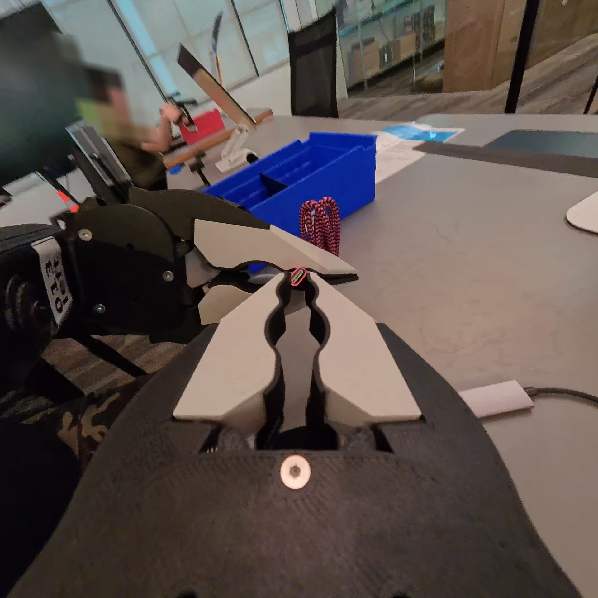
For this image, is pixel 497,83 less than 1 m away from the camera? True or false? false
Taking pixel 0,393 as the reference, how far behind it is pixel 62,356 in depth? Depth difference is 1.74 m.
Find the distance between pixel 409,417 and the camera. Roughly 0.06 m from the viewpoint.
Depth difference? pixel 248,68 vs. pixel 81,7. That's about 0.92 m.
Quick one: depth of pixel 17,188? Approximately 3.34 m.
